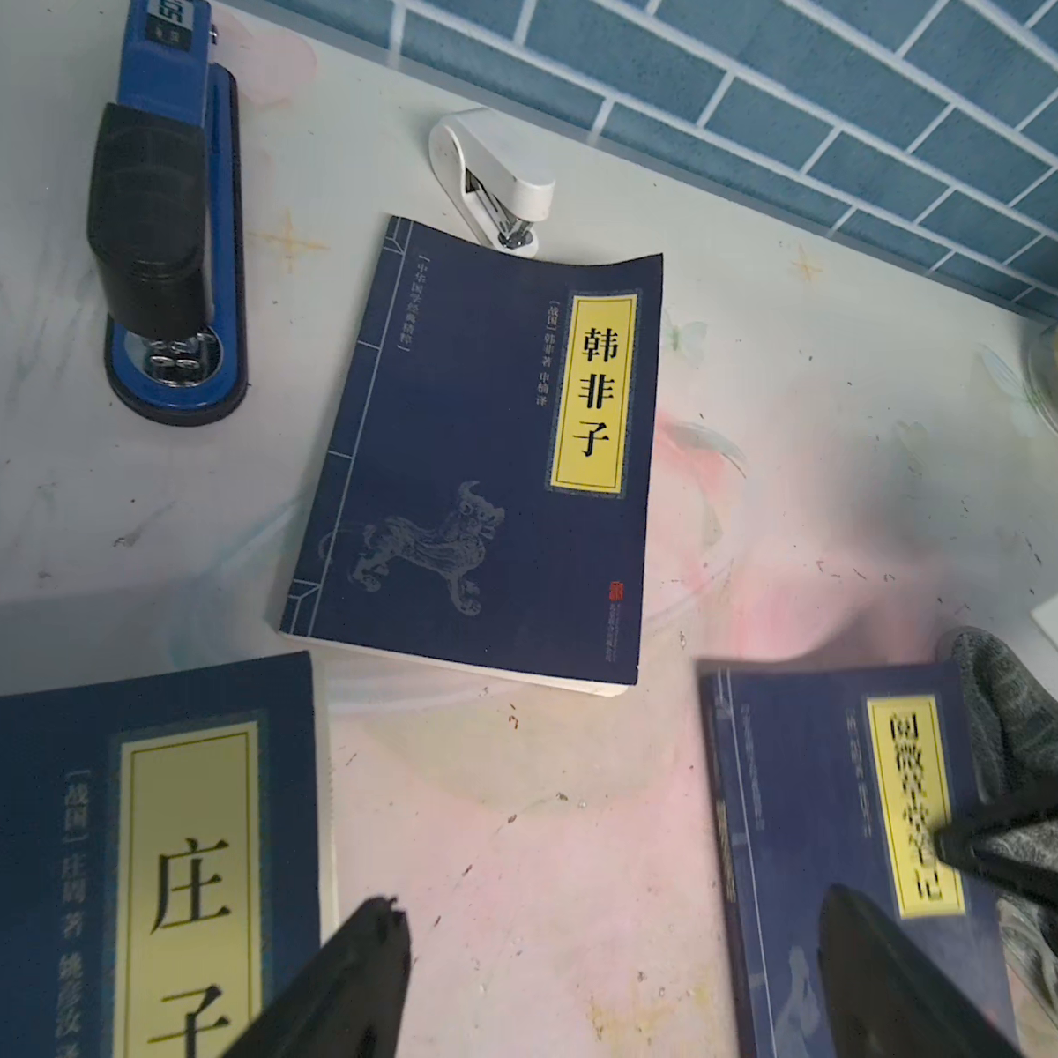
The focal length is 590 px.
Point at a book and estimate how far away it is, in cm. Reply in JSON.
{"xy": [470, 556], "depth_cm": 23.3}
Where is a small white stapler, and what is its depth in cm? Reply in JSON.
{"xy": [488, 167], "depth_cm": 26.6}
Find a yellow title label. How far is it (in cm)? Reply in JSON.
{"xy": [905, 718], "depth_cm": 28.2}
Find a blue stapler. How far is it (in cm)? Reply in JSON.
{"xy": [165, 214], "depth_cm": 17.1}
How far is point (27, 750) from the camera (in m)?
0.131
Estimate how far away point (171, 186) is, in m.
0.175
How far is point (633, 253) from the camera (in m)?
0.336
